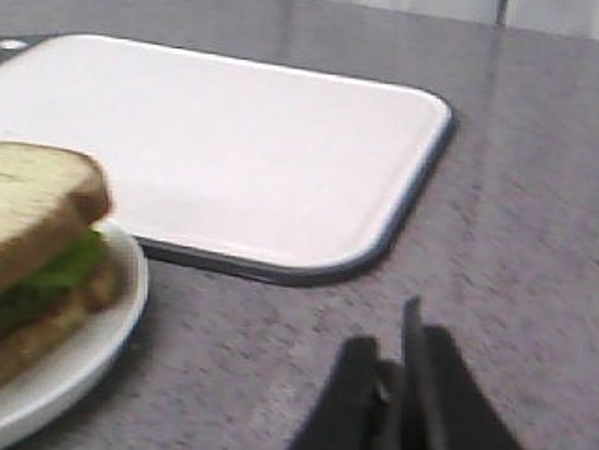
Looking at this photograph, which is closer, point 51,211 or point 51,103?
point 51,211

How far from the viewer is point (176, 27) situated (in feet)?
2.43

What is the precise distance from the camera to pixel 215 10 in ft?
2.56

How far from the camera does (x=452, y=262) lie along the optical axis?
0.46 meters

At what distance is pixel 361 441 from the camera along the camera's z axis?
8.8 centimetres

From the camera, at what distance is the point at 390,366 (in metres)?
0.10

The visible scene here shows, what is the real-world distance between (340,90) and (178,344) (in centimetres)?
27.5

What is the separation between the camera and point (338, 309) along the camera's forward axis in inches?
16.64

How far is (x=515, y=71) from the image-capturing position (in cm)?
68.0

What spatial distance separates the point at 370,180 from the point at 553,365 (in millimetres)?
164

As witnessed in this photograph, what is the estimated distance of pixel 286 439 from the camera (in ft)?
1.16

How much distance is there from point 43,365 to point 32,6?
18.33 inches

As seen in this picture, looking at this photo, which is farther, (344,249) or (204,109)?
(204,109)

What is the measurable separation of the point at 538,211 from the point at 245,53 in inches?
11.41

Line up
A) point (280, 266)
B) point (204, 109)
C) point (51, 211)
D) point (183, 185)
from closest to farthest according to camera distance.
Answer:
point (51, 211), point (280, 266), point (183, 185), point (204, 109)

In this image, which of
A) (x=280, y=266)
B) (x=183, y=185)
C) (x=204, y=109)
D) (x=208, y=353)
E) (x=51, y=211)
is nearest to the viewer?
(x=51, y=211)

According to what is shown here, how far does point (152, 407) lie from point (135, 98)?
28.7 cm

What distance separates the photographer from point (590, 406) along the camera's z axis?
1.212ft

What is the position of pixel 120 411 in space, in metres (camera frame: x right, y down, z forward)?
(-0.067, 0.070, 0.365)

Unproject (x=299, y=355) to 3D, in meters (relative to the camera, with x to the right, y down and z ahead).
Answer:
(0.000, 0.055, 0.394)

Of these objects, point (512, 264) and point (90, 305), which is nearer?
point (90, 305)

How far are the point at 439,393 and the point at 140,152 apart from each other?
45.9 centimetres

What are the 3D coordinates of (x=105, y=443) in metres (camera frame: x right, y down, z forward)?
(-0.070, 0.079, 0.352)
